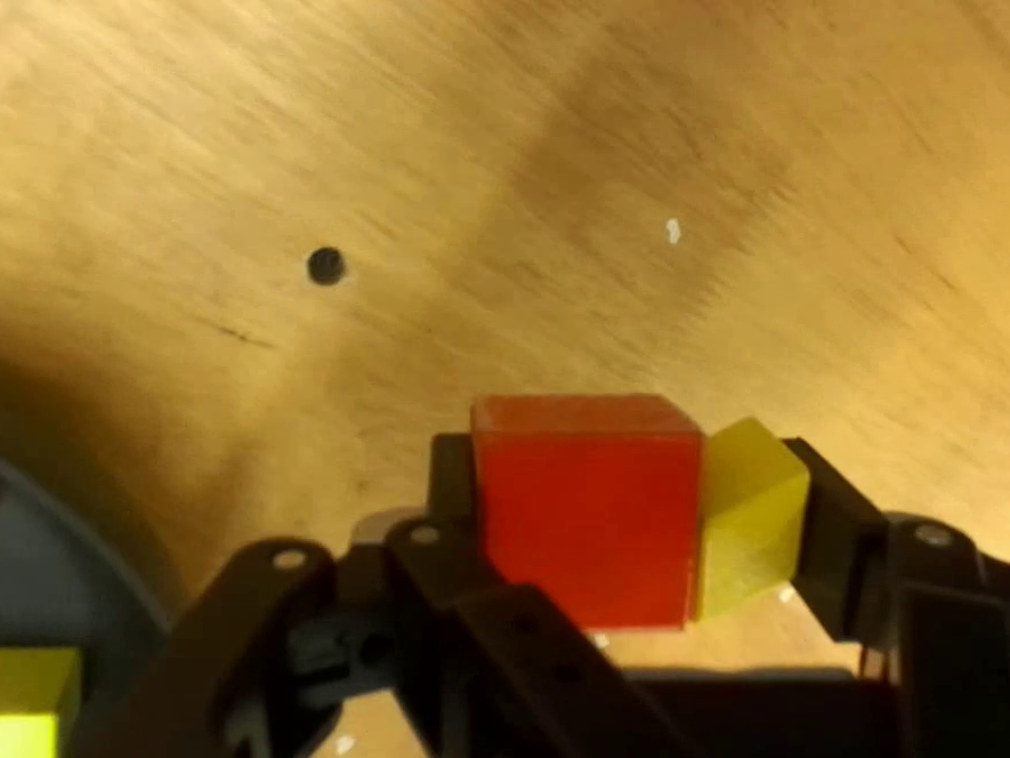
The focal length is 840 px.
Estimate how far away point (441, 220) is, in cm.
20.1
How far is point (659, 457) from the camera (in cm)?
14.0
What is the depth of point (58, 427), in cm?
20.1
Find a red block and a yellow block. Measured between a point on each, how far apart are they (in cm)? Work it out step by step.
Red block: at (586, 458), depth ≈ 13.9 cm
Yellow block: at (753, 483), depth ≈ 14.7 cm
Difference across the image ≈ 3.1 cm
Depth difference = 14.7 − 13.9 = 0.8 cm
Distance = √(difference across the image² + depth difference²) = √(3.1² + 0.8²) = 3.2 cm
